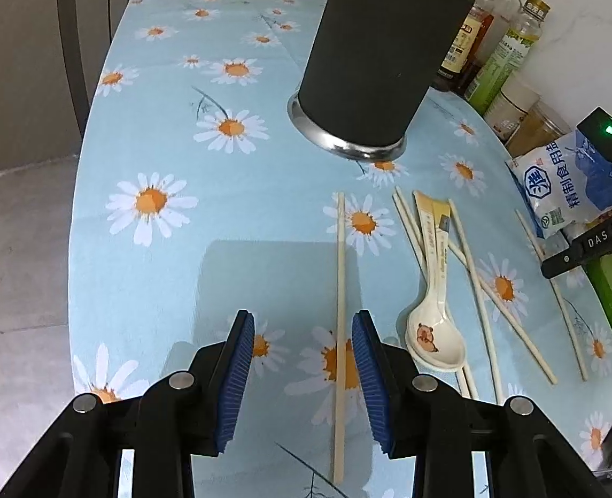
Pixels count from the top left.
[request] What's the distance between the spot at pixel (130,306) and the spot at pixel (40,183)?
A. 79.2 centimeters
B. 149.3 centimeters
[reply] B
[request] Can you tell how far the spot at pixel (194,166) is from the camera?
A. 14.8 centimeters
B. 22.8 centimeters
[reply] B
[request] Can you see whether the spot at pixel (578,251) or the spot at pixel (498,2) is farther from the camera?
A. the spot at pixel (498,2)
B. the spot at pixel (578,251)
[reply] A
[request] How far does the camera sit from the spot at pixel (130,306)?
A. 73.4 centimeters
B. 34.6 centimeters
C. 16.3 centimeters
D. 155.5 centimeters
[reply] C
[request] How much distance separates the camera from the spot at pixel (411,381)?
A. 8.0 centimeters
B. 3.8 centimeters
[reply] A
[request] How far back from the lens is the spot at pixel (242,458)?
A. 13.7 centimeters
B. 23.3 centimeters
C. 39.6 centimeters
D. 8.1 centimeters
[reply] A
